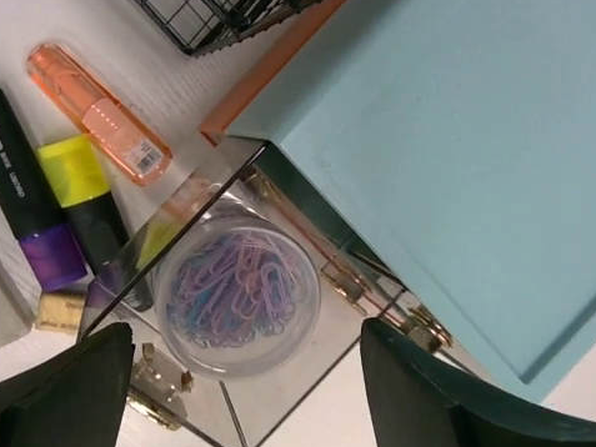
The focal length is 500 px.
Input: Would the yellow-capped marker at (88, 202) survive a crop that discards the left half of the image?
Output: no
Input: To get farther from the yellow-capped marker at (88, 202), which way should the gripper slide sideways in the camera's view, left or right?
Output: right
